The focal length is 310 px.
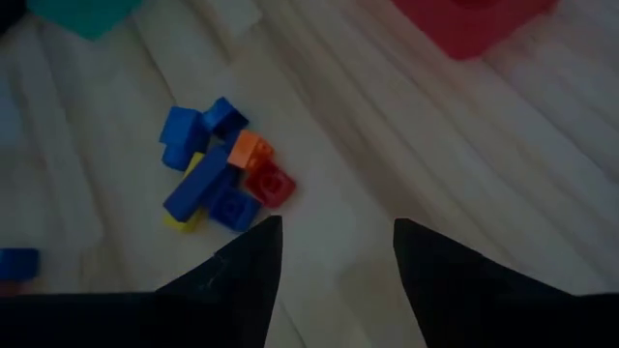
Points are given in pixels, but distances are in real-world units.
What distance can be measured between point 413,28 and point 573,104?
0.14m

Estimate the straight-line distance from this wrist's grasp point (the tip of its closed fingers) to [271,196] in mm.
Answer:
157

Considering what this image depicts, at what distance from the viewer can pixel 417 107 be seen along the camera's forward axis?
0.27 m

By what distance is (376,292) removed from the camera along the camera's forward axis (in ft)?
0.79

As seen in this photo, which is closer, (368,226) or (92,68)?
(368,226)

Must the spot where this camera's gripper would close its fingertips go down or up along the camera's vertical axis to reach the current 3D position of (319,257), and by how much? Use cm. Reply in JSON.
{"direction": "down", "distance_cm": 4.9}

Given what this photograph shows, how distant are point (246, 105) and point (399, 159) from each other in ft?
0.53

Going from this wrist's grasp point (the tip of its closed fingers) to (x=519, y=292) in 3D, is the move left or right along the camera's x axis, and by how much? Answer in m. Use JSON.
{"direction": "right", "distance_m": 0.029}

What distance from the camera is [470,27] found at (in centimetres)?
22.2

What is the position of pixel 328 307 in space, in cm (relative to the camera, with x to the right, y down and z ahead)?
(1.3, 10.4, 24.7)

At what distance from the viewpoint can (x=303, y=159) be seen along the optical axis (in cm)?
28.5

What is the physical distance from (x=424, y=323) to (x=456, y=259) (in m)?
0.02

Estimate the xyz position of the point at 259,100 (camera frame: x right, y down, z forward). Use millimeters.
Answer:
(-52, -76, 316)

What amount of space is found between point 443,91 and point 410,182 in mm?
84

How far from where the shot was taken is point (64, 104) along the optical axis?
39.8 centimetres

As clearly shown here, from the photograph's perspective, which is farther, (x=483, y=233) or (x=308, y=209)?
(x=308, y=209)

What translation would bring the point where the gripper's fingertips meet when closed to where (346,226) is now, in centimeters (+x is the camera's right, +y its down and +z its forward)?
(1.8, 2.4, 15.0)

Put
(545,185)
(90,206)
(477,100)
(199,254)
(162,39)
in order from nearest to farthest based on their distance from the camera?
(545,185) < (477,100) < (199,254) < (90,206) < (162,39)

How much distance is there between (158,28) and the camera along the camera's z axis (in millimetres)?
386

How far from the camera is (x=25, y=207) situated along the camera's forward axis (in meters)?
0.37

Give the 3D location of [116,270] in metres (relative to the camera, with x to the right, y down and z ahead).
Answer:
(-0.196, 0.095, 0.312)

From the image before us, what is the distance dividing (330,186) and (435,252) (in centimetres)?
19.5

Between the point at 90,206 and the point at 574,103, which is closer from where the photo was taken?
the point at 574,103

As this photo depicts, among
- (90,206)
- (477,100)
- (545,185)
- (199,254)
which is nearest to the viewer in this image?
(545,185)

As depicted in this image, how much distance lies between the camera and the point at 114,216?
33.0cm

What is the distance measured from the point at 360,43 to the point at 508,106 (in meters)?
0.14

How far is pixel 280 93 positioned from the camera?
31.1cm
